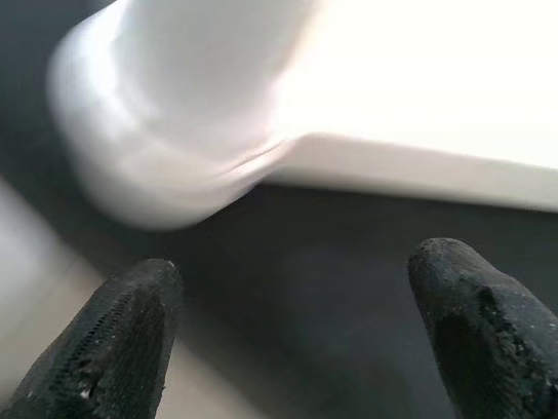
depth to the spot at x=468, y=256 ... 80 mm.
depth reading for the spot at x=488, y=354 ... 68 mm.
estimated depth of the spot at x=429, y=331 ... 88 mm.
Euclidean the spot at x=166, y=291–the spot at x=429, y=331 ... 57 mm.
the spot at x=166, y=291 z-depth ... 90 mm.
